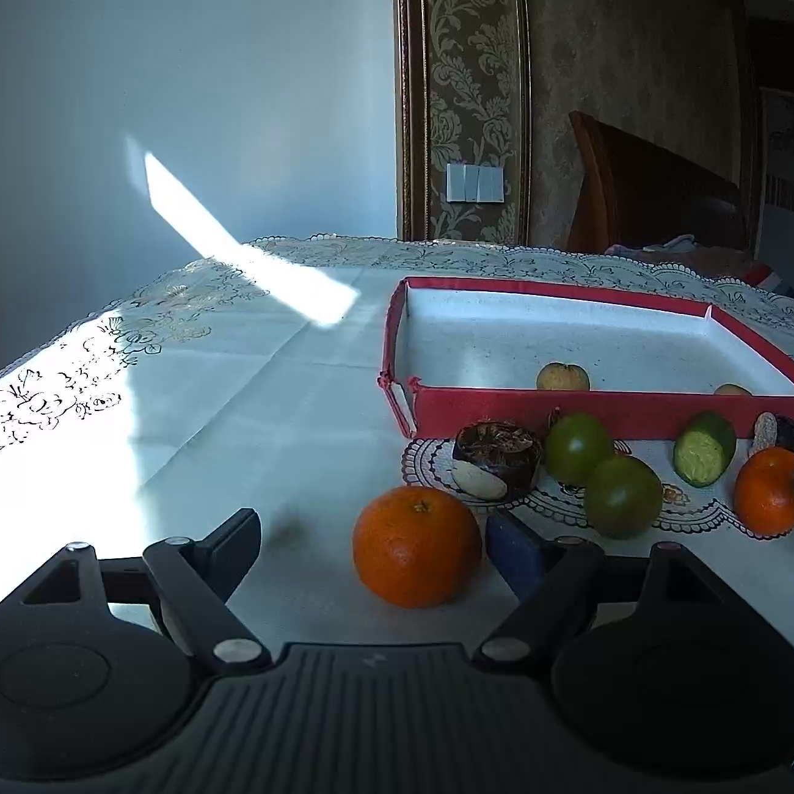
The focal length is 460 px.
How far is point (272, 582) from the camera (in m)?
0.150
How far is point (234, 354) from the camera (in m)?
0.321
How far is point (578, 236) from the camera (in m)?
1.194
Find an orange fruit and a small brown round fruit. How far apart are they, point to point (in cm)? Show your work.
Orange fruit: pixel (416, 547), depth ≈ 13.1 cm
Small brown round fruit: pixel (559, 376), depth ≈ 23.3 cm
Gap across the image ≈ 10.6 cm
Depth gap = 23.3 - 13.1 = 10.2 cm
Straight-line distance = √(gap across the image² + depth gap²) = √(10.6² + 10.2²) = 14.7 cm
